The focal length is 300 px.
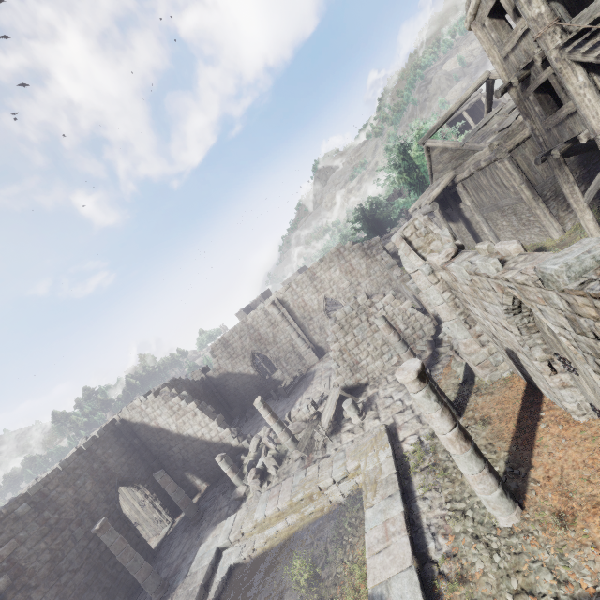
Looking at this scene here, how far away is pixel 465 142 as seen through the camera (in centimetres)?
1603

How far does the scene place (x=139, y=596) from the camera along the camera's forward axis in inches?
532

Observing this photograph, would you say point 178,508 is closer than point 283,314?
Yes

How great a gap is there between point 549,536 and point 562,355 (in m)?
3.34

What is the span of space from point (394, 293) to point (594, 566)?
39.3 feet

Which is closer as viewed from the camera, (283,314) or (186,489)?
(186,489)

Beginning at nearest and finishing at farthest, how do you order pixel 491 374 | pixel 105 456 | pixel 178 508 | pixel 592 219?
pixel 491 374 → pixel 592 219 → pixel 105 456 → pixel 178 508

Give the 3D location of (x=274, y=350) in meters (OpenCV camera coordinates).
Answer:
(-2.31, 4.49, 26.88)

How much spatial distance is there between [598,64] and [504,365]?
895 cm

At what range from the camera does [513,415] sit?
8180 mm

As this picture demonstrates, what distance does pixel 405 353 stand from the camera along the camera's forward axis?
12.8m

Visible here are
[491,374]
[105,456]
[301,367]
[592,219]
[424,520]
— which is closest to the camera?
[424,520]

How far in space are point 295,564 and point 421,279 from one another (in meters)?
9.45

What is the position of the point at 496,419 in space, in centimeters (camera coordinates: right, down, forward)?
(555, 338, 848)

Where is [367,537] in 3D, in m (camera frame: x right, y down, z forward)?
(1.76, 6.15, 7.76)

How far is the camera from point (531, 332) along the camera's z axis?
6457mm

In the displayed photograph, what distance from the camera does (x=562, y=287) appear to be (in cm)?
408

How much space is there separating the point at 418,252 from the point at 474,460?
636cm

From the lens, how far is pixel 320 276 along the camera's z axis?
994 inches

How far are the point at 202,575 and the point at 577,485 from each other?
1230 cm

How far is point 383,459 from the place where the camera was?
9.85m

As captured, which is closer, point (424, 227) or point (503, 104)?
point (424, 227)

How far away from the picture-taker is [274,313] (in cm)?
2592
